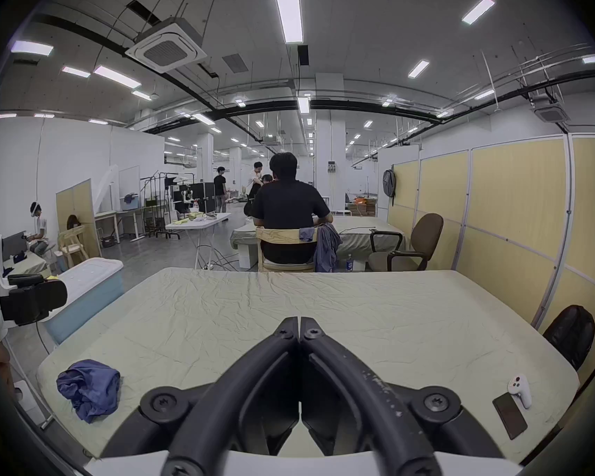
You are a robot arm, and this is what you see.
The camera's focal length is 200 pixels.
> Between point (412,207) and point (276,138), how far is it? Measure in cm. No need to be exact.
647 cm
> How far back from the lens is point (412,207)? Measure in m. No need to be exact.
2.34 m
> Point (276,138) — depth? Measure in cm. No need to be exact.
719 cm
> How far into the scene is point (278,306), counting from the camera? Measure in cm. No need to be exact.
82 cm
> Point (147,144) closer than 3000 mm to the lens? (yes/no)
no
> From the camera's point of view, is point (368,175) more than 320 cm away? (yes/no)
yes
